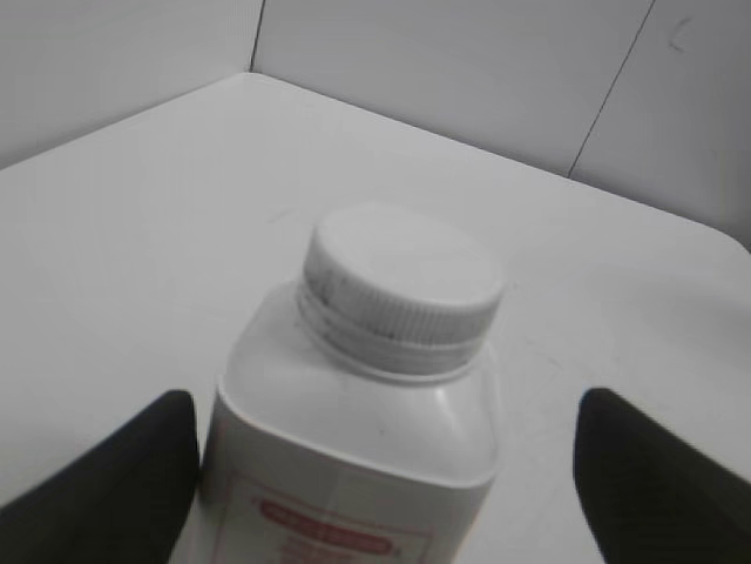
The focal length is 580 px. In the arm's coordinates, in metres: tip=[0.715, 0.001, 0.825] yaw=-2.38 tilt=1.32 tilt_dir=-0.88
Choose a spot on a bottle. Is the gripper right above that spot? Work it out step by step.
Bottle: pixel (353, 411)
Going straight down, the gripper lands at: (388, 433)
Gap right in the image ≈ -0.011 m
Gap up in the image ≈ -0.012 m (measured in the arm's xy plane; from this camera angle, the point appears above the landing spot)
Image right, in the arm's axes = (cos(yaw), sin(yaw)) = (cos(-2.38), sin(-2.38)) = (-0.724, -0.690)
Image up, in the arm's axes = (-sin(yaw), cos(yaw)) = (0.690, -0.724)
Move = gap right × image right + gap up × image up = -0.011 × (-0.724, -0.690) + (-0.012) × (0.690, -0.724) = (0.000, 0.016) m
Goal = tip + move = (0.715, 0.001) + (0.000, 0.016) = (0.715, 0.017) m
Distance to move = √(0.000² + 0.016²) = 0.016 m
Lined up (within 0.02 m)? 0.016 < 0.02, so yes
